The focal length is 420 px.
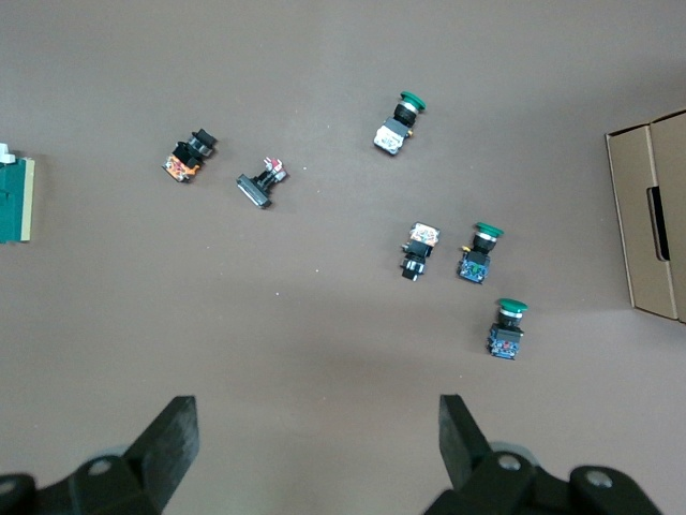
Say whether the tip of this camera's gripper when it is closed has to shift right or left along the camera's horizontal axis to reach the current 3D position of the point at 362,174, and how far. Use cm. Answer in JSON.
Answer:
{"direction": "right", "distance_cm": 3.5}

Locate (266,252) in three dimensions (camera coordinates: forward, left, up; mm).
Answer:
(597, 114, 9)

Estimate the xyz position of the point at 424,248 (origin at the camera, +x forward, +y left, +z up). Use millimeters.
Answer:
(561, -107, 15)

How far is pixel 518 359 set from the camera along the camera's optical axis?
588mm

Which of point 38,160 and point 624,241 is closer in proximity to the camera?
point 624,241

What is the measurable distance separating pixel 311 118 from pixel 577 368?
0.51 m

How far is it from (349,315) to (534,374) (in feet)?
0.91

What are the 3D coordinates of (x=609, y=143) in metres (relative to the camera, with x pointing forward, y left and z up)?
(0.546, -0.350, 0.154)

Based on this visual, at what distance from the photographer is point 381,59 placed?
0.56 metres

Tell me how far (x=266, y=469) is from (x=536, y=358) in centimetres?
43.5

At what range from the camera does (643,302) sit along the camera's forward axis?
0.54 meters

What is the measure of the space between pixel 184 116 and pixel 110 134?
11.4cm

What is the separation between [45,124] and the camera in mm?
600

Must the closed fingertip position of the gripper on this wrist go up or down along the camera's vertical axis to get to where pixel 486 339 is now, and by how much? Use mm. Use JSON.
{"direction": "down", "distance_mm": 54}

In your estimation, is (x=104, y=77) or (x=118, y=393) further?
(x=118, y=393)

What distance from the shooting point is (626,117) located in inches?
21.47

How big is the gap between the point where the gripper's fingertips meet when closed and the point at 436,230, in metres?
0.42

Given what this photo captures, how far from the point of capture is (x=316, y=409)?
61.7 centimetres

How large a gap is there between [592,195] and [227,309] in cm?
53.5

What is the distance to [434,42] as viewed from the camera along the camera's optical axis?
55.2cm

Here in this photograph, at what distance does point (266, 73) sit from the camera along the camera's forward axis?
571 mm

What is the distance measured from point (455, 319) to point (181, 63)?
52.7 centimetres

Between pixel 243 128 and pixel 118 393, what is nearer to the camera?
pixel 243 128

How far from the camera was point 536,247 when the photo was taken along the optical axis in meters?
0.57

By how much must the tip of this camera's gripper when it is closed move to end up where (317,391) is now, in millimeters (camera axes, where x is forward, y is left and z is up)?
(450, 31, -135)
